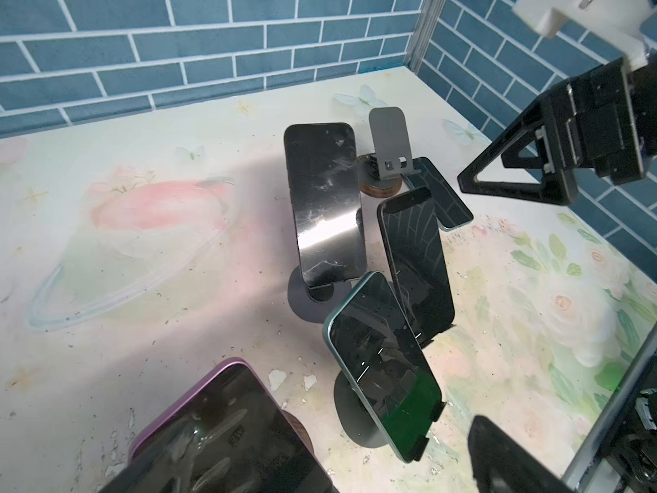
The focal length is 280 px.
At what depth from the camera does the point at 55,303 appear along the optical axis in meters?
0.292

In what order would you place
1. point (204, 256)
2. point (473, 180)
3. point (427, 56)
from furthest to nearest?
point (427, 56) > point (204, 256) > point (473, 180)

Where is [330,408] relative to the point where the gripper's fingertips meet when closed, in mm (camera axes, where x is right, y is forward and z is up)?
(2, 191, -102)

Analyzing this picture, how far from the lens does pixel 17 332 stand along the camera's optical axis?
10.65 inches

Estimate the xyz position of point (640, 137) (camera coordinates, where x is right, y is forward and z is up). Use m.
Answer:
(0.173, 0.158, 0.056)

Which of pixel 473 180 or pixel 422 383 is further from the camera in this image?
pixel 422 383

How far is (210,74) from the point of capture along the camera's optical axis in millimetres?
531

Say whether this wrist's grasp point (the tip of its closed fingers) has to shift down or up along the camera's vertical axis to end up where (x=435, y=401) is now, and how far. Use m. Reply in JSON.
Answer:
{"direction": "down", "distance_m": 0.076}

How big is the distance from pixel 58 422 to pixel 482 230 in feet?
1.904

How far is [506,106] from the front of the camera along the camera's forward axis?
63.4 centimetres

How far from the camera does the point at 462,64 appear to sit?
683 millimetres

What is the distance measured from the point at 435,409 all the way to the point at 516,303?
0.242 meters

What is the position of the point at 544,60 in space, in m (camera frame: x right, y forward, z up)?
(0.412, 0.555, 0.328)

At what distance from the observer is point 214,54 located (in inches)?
20.17

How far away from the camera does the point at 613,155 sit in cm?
16.0

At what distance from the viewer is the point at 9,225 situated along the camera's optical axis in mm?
331

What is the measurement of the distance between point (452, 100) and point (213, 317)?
74.3 cm

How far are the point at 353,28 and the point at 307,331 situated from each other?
0.620 m

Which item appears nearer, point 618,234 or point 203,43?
point 203,43

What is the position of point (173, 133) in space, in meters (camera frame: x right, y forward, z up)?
(-0.251, 0.462, 0.167)

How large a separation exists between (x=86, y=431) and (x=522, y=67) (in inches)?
33.82

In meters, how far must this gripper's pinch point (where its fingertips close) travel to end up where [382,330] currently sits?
0.131

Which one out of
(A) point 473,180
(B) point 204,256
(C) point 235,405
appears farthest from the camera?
(B) point 204,256

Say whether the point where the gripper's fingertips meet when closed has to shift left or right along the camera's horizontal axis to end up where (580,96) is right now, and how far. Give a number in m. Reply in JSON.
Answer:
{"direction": "right", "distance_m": 0.140}

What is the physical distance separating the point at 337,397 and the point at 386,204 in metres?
0.194

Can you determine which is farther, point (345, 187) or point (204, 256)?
point (204, 256)

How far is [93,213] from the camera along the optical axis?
359 mm
